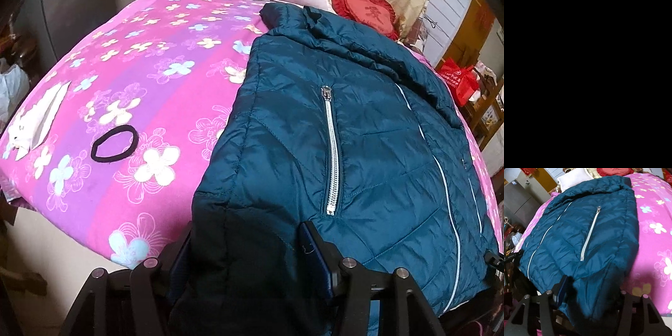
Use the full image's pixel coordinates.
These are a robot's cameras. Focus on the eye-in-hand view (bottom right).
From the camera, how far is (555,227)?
9.10 inches

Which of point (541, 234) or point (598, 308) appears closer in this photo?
point (598, 308)

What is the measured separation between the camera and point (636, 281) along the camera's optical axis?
9.9 cm

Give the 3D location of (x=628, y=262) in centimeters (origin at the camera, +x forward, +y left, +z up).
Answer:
(10.1, -5.7, -1.4)

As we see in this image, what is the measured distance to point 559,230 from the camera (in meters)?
0.21

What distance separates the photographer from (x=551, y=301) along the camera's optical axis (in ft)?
0.21

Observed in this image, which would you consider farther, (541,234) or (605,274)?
(541,234)

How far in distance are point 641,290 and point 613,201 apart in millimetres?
220

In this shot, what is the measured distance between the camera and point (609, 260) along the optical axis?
10.9 cm

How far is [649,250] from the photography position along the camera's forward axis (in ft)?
0.36

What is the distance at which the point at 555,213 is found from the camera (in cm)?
31.8

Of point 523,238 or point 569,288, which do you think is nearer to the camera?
point 569,288

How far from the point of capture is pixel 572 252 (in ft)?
0.50

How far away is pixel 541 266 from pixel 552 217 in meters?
0.24

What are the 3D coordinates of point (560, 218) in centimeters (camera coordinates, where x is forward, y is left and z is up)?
(26.1, 10.0, 12.4)

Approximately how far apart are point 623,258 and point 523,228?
166.5cm

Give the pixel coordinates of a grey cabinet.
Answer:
(517,200)

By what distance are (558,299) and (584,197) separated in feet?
1.20
